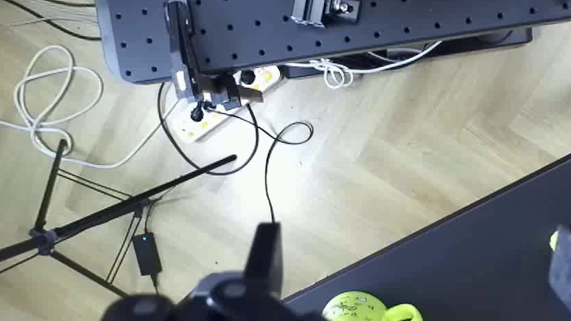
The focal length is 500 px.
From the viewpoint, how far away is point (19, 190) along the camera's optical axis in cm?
155.5

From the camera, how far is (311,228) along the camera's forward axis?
1.362 m

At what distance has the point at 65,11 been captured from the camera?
144.6cm

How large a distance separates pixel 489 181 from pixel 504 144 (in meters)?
0.100

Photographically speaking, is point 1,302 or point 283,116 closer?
point 283,116

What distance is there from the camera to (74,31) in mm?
1449

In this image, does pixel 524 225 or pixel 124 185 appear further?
pixel 124 185

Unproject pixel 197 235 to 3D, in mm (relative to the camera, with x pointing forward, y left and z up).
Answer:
(1437, 245, -212)

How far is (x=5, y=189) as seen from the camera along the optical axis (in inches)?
61.59

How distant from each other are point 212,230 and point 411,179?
0.567 m

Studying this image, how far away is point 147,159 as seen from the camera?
144.3 centimetres

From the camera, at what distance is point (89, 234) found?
1.506 metres

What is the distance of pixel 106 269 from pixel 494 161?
112.8 centimetres

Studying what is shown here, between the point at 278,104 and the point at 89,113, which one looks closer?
the point at 278,104

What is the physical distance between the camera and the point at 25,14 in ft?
4.838

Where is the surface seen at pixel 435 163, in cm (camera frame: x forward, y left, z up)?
(126.9, -38.6, -0.7)

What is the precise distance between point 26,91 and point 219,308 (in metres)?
1.582
